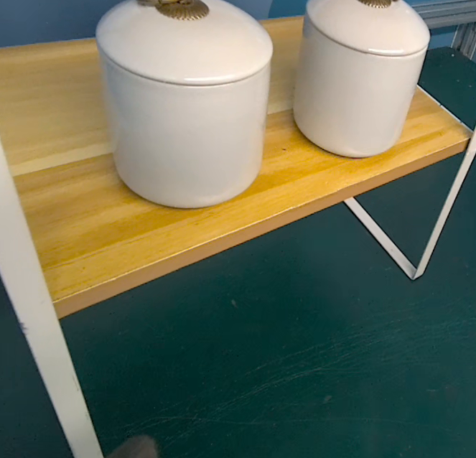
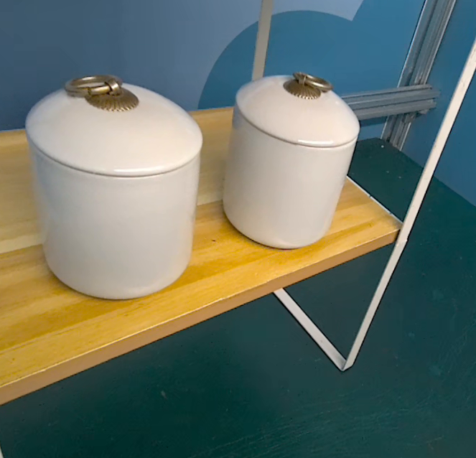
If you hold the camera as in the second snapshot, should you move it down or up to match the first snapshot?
Down
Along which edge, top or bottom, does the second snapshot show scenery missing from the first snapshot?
Top
